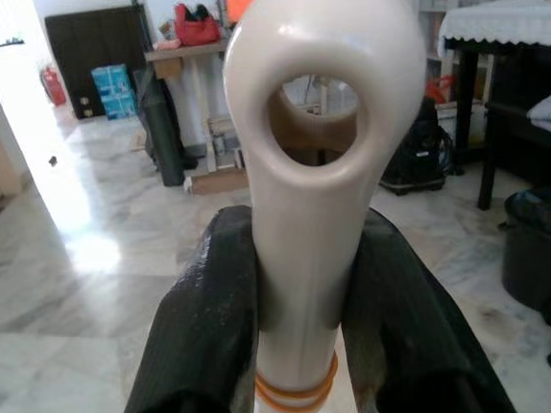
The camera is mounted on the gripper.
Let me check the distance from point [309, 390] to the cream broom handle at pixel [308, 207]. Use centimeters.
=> about 7.0 centimeters
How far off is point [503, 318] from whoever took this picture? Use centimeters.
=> about 108.5 centimeters
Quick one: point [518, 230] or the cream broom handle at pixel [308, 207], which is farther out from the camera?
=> point [518, 230]
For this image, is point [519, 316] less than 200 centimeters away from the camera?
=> yep
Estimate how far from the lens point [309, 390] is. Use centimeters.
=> about 11.2 centimeters
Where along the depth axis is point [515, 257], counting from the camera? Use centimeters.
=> about 108.5 centimeters
